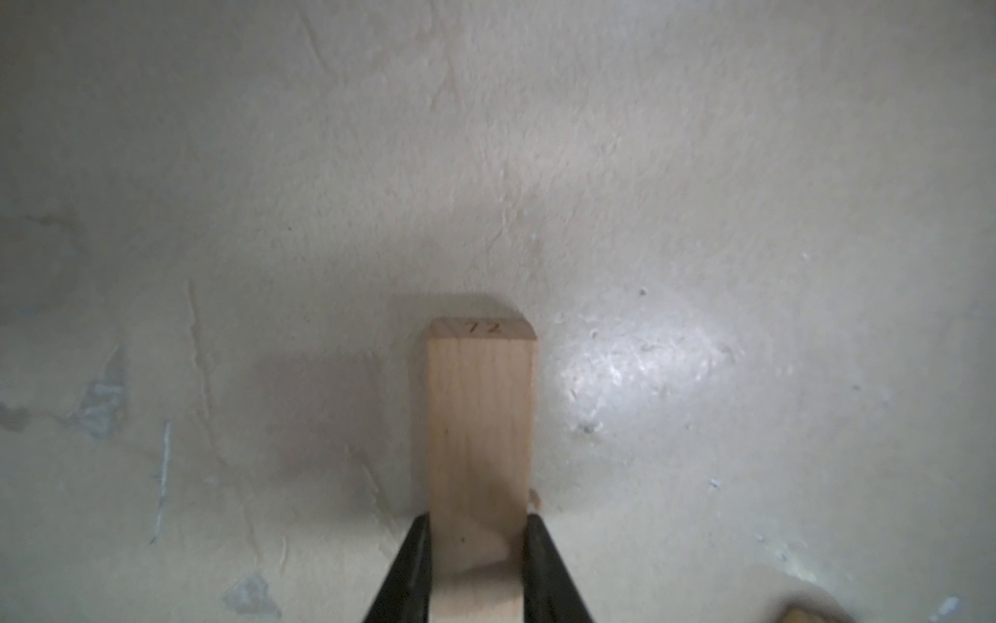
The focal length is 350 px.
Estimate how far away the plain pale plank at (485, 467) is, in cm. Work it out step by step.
True span ≈ 2.4 cm
Edges: (428, 466), (530, 469)
Apparent span = √((530 - 428)² + (469 - 466)²) = 102 px
Depth = focal length × true span / apparent span = 350 × 2.4 / 102 = 8.2 cm
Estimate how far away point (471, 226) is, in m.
0.09
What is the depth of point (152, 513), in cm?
10.3
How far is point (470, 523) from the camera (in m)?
0.09
